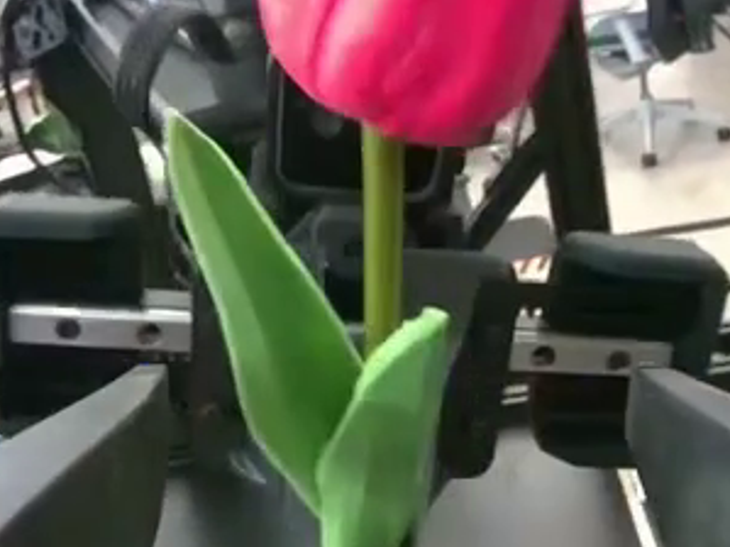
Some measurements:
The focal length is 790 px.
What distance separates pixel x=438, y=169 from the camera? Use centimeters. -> 20.7 cm.
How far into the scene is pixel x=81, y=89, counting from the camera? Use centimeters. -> 53.4 cm.
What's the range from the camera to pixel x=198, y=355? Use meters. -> 0.185 m.
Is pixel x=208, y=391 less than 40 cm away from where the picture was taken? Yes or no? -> Yes.
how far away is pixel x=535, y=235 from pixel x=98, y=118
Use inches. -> 13.1 in.
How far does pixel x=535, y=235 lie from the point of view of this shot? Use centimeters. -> 61.1 cm.
